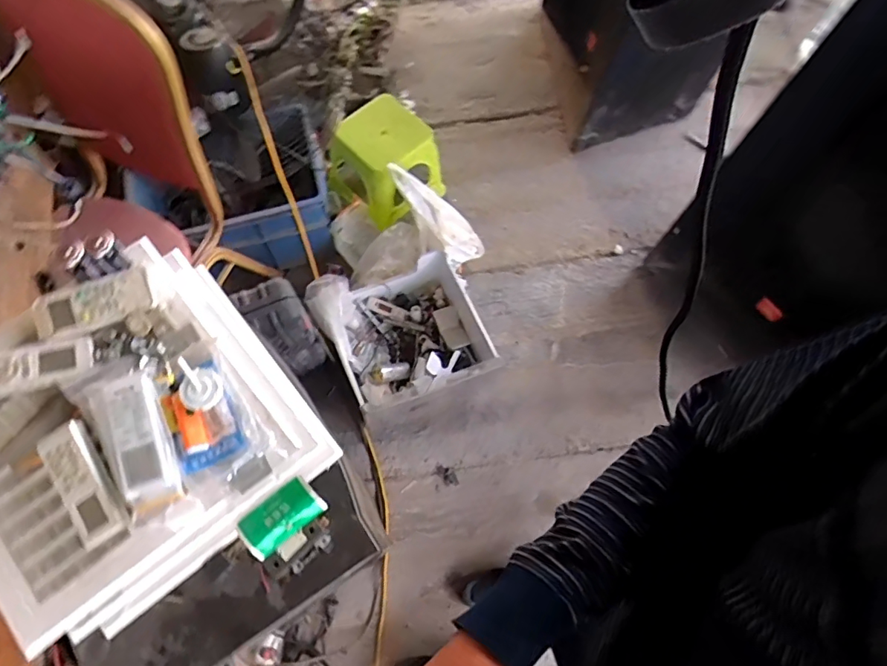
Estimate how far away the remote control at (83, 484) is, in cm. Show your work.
Edge pixels: (55, 429), (109, 538)
Physical size parallel to the image plane ≈ 12.3 cm
Size in the image = √((109 - 55)² + (538 - 429)²) = 122 px
Focal length ≈ 520 px
Depth = focal length × physical size / size in the image = 520 × 12.3 / 122 = 52.4 cm
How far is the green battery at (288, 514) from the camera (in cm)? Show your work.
Edge pixels: (246, 547), (315, 492)
Physical size parallel to the image plane ≈ 9.2 cm
Size in the image = √((315 - 246)² + (547 - 492)²) = 88 px
Depth = focal length × physical size / size in the image = 520 × 9.2 / 88 = 54.4 cm
